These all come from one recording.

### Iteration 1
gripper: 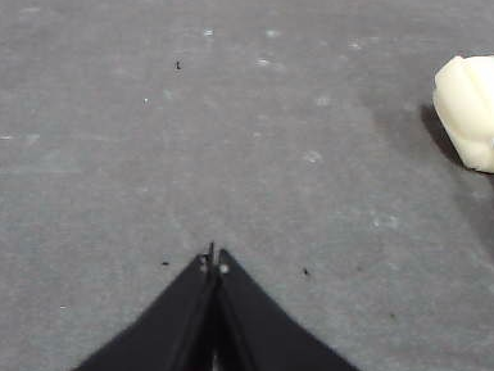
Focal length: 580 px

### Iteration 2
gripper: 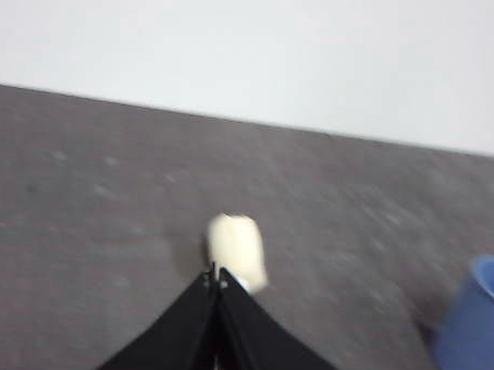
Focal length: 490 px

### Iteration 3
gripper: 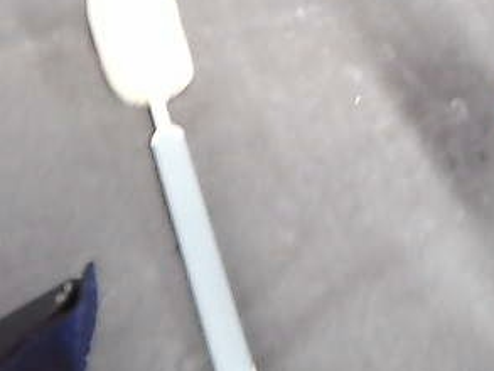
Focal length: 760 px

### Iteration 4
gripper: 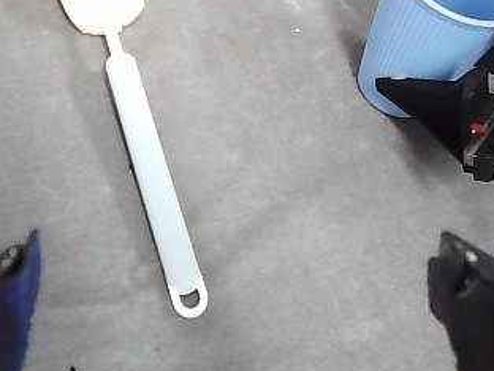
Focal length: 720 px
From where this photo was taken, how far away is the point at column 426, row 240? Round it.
I'd estimate 45 centimetres.
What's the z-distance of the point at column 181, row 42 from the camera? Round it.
About 49 centimetres from the camera.
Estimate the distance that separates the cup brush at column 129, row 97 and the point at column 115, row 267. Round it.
Around 10 centimetres, point to point.
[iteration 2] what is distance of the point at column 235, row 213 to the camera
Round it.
The depth is 62 centimetres.
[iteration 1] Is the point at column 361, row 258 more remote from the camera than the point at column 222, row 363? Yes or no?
Yes.
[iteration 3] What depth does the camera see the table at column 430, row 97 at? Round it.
Approximately 53 centimetres.
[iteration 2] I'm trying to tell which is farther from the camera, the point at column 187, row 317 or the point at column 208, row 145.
The point at column 208, row 145 is the farther one.
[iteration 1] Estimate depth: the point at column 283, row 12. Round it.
About 63 centimetres from the camera.
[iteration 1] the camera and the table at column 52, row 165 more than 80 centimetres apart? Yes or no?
No.
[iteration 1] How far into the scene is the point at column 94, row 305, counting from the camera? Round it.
Looks like 27 centimetres.
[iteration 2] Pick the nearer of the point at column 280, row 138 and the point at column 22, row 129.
The nearer one is the point at column 22, row 129.
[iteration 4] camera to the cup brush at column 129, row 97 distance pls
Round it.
Roughly 43 centimetres from the viewpoint.
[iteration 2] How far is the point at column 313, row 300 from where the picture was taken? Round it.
Roughly 53 centimetres.
